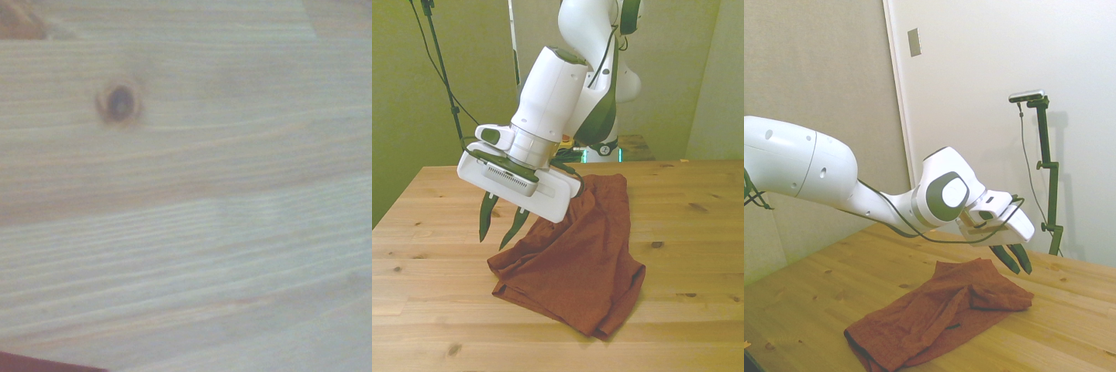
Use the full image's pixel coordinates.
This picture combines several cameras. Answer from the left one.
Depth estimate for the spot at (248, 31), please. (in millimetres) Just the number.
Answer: 351
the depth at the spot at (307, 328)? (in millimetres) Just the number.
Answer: 290
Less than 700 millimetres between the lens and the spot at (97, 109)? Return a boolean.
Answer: true
